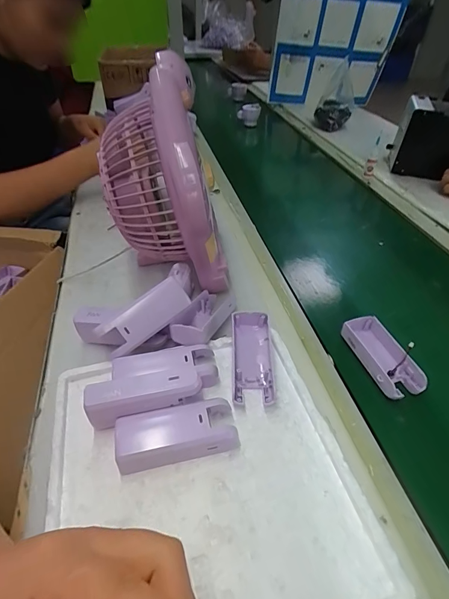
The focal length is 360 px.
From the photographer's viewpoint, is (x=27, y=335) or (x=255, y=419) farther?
(x=27, y=335)

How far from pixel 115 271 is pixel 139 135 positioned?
0.728 feet

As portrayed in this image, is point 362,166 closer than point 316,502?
No

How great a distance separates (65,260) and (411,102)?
2.679ft

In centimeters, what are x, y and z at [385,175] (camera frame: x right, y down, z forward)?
(38.3, -29.6, 84.6)

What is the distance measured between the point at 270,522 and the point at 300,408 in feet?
0.357

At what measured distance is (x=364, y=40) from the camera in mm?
1174

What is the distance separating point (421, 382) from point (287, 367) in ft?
0.491

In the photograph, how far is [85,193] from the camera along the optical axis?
2.361ft

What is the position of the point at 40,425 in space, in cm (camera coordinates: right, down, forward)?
(-19.0, 13.0, 36.7)

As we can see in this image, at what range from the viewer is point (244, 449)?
0.333 meters

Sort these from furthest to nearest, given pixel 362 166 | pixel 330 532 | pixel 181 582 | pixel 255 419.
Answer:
pixel 362 166, pixel 255 419, pixel 330 532, pixel 181 582

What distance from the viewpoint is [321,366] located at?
0.435 m

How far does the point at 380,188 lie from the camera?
809mm

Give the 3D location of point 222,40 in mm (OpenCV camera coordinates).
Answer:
(-12, -1532, 2104)

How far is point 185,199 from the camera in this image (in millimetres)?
410

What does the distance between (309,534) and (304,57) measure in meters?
1.396

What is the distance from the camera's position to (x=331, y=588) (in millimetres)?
255

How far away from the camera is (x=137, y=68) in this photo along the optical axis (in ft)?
3.519

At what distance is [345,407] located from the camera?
0.387 metres

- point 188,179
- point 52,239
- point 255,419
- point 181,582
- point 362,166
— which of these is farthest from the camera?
point 362,166

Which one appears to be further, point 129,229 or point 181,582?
point 129,229

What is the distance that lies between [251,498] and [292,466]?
0.153 ft
